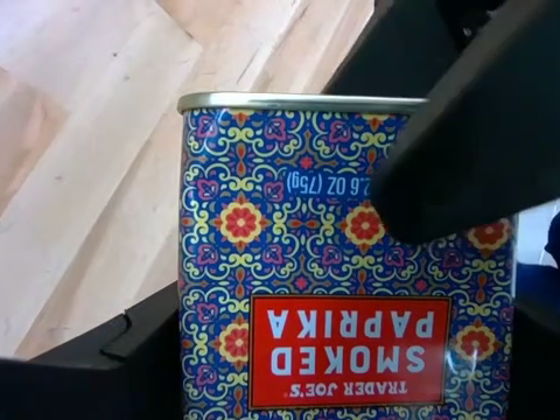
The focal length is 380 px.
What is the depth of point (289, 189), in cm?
6.4
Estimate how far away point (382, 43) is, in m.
0.117
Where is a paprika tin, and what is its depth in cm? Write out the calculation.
Pixel: (342, 263)
Endpoints: (181, 256), (513, 256)
Size in the image = 513 - 181 = 332 px
Physical size: about 5.9 cm
Distance from the camera = focal length * physical size / size in the image = 380 * 5.9 / 332 = 6.8 cm
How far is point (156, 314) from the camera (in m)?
0.073
